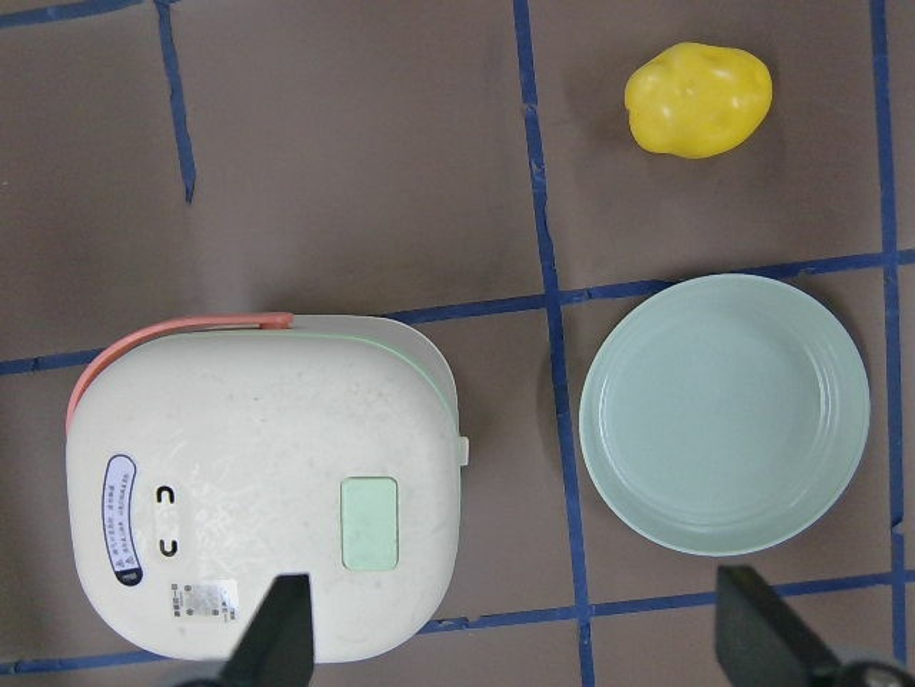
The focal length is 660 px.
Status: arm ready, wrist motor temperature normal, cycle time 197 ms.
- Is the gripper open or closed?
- The gripper is open.
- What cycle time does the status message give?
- 197 ms
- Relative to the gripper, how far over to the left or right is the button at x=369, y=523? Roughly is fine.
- It comes to 0.05 m left.
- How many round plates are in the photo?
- There is one round plate.
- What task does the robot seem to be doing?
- It may be getting ready to move one of the items on the table, but the exact task isn't clear.
